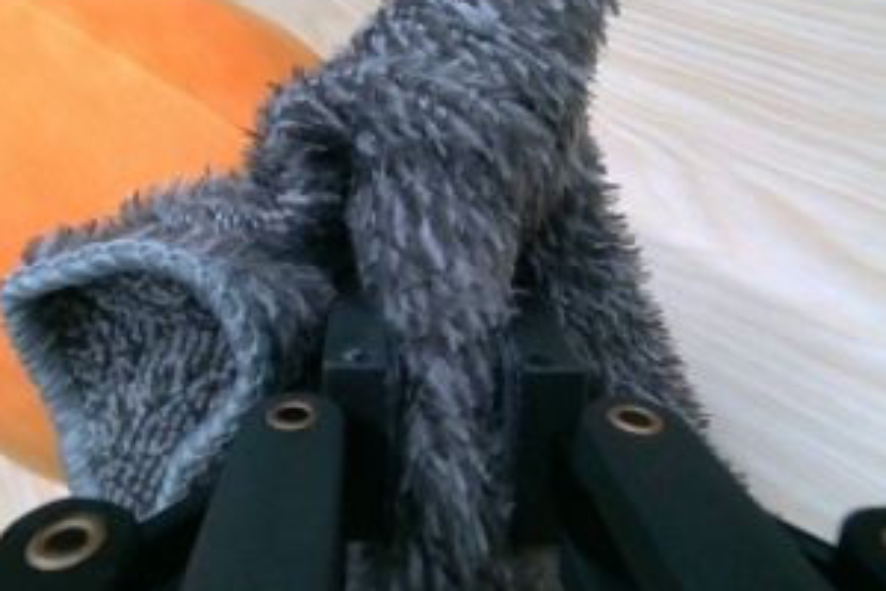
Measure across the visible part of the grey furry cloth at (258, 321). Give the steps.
Real size: about 9.0 cm
Edge pixels: (27, 363), (635, 255)
Size in the image = sqrt((635 - 27)^2 + (363 - 255)^2) = 618 px
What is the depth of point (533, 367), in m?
0.07
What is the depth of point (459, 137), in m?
0.08
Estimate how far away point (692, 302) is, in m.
0.16
